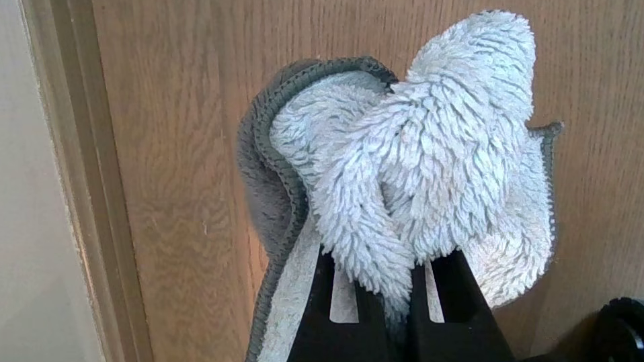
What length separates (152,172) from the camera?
47.2 centimetres

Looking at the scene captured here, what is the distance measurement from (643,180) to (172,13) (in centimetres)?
50.1

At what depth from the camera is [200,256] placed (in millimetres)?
508

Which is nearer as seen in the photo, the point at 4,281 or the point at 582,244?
the point at 4,281

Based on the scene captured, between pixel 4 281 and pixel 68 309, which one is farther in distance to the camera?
pixel 68 309

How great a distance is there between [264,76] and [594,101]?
324 mm

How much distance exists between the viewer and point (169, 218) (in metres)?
0.491

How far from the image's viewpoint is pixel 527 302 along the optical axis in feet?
1.680

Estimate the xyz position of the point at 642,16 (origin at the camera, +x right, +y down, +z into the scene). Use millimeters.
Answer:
(293, -150, 395)

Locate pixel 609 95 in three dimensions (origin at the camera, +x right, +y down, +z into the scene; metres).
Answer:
(0.281, -0.084, 0.422)

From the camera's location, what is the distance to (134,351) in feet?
1.731

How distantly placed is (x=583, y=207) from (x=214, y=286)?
428 mm

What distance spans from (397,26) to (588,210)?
11.32 inches

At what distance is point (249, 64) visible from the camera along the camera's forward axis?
1.411 ft

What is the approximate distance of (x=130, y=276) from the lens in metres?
0.502

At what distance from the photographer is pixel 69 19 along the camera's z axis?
390 millimetres

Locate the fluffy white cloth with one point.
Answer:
(424, 152)

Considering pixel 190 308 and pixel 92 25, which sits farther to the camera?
pixel 190 308
